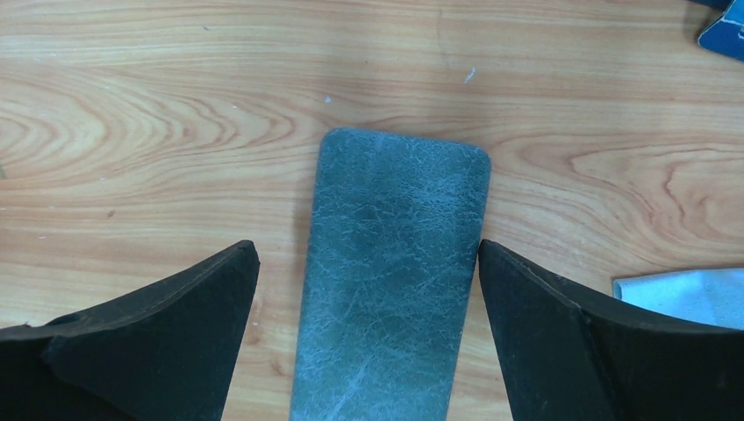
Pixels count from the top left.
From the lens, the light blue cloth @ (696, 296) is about 0.155 m away.
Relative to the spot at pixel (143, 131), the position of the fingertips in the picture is lower.
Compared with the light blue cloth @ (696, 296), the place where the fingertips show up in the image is higher.
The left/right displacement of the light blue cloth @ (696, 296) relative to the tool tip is 0.142 m to the right.
